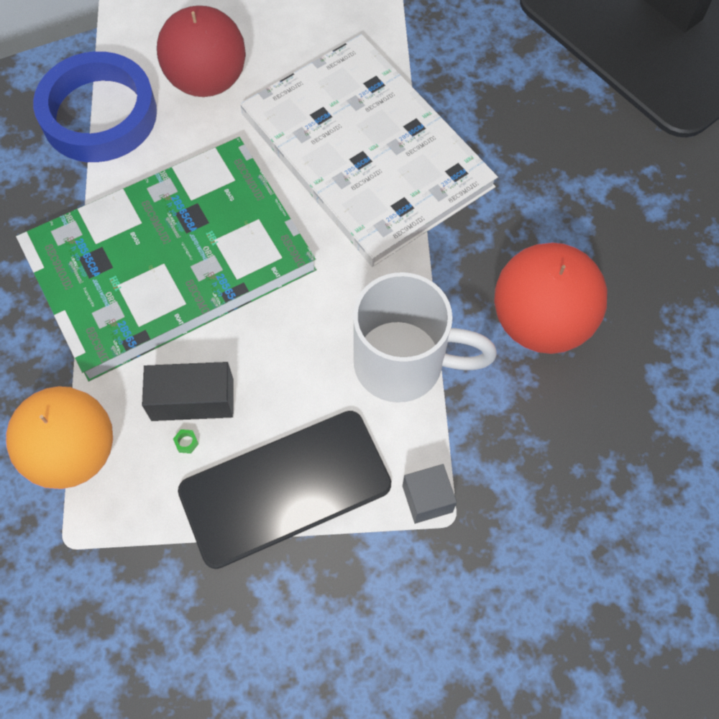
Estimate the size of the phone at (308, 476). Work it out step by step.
Actual span ≈ 14.6 cm
Opposite edges: (191, 528), (375, 447)
Apparent span = √((375 - 191)² + (528 - 447)²) = 201 px
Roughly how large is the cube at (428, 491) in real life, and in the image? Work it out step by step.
Actual span ≈ 3.6 cm
Opposite edges: (422, 470), (436, 517)
Apparent span = √((436 - 422)² + (517 - 470)²) = 49 px
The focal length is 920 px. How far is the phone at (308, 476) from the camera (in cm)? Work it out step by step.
Distance = focal length × actual span / apparent span = 920 × 14.6 / 201 = 66.8 cm
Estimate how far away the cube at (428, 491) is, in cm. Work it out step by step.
Distance = focal length × actual span / apparent span = 920 × 3.6 / 49 = 67.6 cm
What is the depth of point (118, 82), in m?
0.825
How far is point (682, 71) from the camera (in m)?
0.824
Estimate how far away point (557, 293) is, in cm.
65.9
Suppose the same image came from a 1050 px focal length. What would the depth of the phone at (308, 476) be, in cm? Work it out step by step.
Distance = focal length × actual span / apparent span = 1050 × 14.6 / 201 = 76.3 cm
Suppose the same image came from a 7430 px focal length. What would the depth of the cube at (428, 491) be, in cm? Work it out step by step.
Distance = focal length × actual span / apparent span = 7430 × 3.6 / 49 = 545.9 cm
